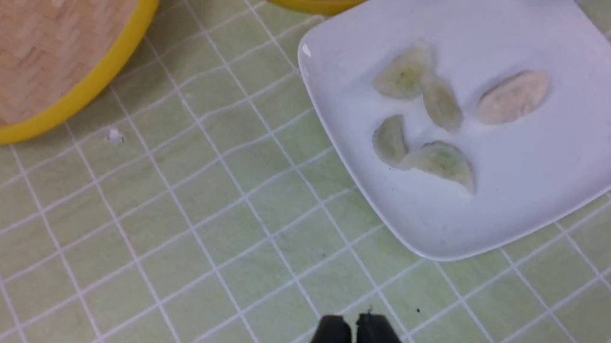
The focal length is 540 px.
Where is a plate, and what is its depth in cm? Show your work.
Position in the image: (551, 158)
Endpoints: (348, 171), (600, 33)
Size in the image = √((600 - 348)² + (171 - 33)²) = 287 px
Actual size ≈ 23.8 cm
Depth = focal length · actual size / size in the image = 540 · 23.8 / 287 = 44.8 cm
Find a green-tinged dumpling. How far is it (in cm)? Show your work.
Position in the image: (437, 159)
Endpoints: (439, 176), (451, 144)
Size in the image = √((451 - 439)² + (176 - 144)²) = 34 px
Actual size ≈ 2.6 cm
Depth = focal length · actual size / size in the image = 540 · 2.6 / 34 = 41.3 cm
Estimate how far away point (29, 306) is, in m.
0.407
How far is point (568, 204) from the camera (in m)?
0.407
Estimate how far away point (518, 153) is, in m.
0.427
